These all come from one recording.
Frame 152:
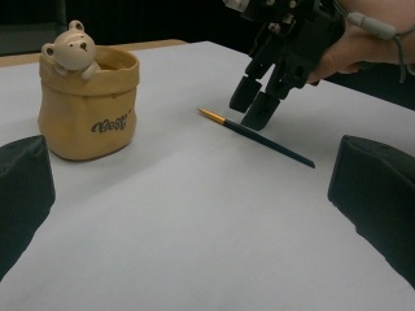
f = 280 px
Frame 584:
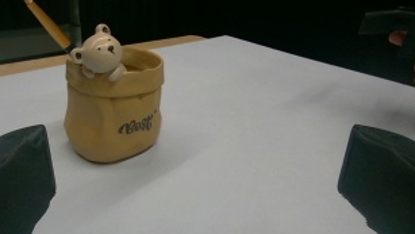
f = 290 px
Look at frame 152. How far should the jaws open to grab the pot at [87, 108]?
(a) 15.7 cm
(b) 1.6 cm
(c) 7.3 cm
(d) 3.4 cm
c
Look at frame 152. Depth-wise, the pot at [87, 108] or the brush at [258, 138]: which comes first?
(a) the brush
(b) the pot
b
